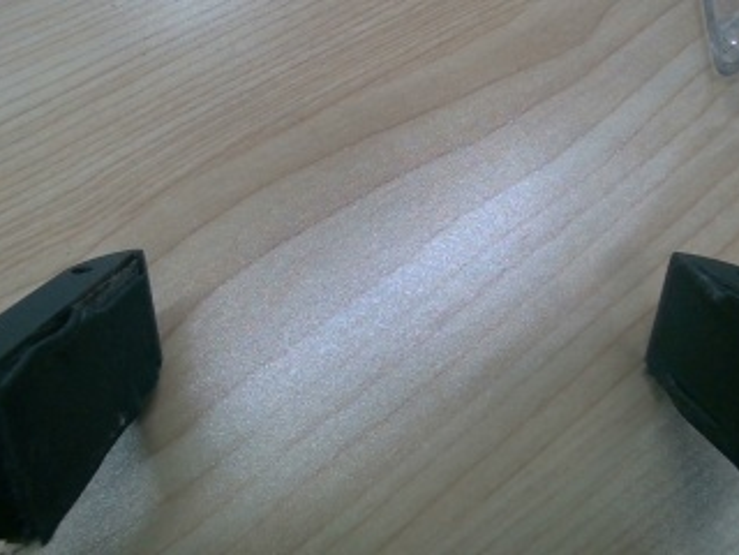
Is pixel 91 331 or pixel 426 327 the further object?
pixel 426 327

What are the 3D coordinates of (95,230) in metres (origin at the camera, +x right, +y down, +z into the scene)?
(-0.058, -0.010, 0.107)

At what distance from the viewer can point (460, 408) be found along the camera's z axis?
0.094 meters

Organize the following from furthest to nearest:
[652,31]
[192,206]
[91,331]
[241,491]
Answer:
[652,31], [192,206], [241,491], [91,331]

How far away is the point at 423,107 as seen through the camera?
12.0cm

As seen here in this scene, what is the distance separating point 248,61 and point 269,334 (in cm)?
7.1

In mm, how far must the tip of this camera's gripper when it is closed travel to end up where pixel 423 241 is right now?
11

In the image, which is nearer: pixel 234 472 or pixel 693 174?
pixel 234 472

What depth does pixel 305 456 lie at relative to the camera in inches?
3.55

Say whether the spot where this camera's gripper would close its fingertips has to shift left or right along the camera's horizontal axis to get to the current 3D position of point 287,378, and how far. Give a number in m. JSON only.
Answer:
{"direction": "left", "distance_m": 0.026}

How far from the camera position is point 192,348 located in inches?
3.83

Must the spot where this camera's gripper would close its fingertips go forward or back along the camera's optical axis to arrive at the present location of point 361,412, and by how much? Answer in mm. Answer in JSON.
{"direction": "back", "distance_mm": 18}

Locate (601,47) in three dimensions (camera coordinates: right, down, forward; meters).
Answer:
(0.060, -0.060, 0.129)

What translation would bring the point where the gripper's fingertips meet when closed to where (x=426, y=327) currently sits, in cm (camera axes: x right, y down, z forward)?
(0.1, 0.8, -1.2)

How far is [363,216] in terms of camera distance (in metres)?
0.109

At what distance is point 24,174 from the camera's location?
11.2 centimetres

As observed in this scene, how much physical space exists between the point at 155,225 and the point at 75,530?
2.32 inches

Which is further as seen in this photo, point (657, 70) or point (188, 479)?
point (657, 70)

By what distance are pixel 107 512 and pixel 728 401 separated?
0.101 metres

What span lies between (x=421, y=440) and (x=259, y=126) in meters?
0.079

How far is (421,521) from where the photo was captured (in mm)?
86

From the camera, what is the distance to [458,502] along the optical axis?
0.087 m

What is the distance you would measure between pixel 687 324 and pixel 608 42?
0.285 ft

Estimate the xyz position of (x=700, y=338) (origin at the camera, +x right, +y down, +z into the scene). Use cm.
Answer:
(5.0, 0.9, 7.5)

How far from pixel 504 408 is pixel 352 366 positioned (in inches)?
1.17

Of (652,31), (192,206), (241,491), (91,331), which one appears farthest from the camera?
(652,31)

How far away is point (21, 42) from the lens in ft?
0.415
